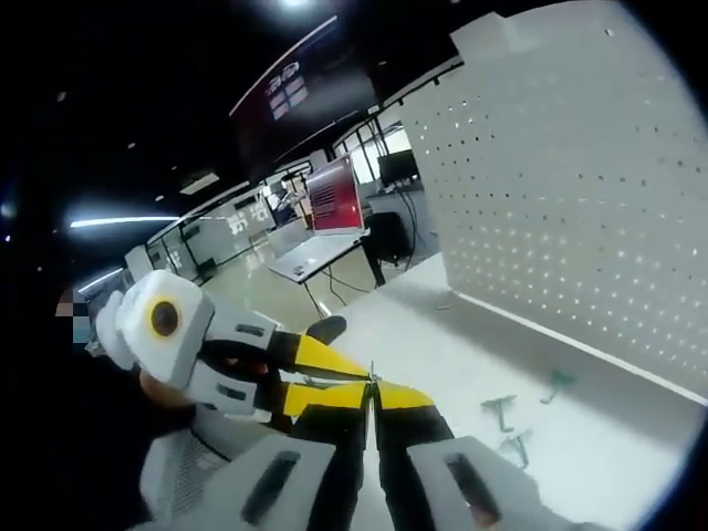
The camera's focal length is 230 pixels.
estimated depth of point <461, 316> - 389 millimetres.
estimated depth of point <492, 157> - 236 millimetres.
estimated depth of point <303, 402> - 117 millimetres.
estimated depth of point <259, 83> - 534 millimetres.
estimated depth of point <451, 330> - 371 millimetres.
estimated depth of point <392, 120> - 3887 millimetres.
